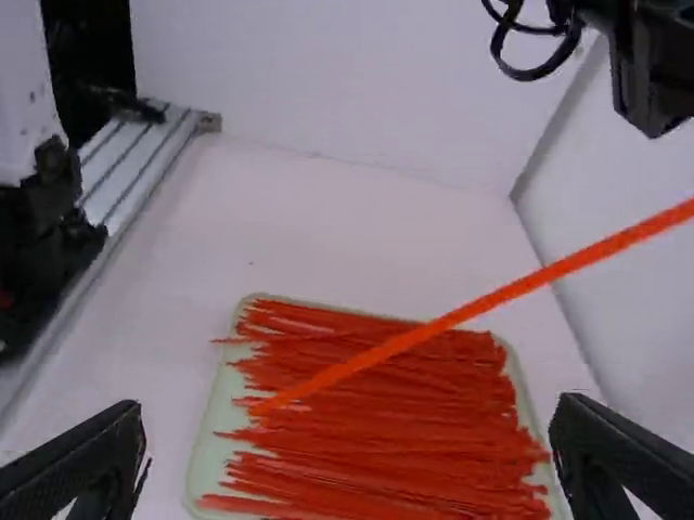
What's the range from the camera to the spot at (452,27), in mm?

711

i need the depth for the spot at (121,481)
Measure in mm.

85

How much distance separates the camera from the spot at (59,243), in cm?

43.5

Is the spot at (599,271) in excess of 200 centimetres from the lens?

No

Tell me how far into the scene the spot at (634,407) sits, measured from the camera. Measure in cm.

54.6

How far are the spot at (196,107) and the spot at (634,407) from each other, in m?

0.857

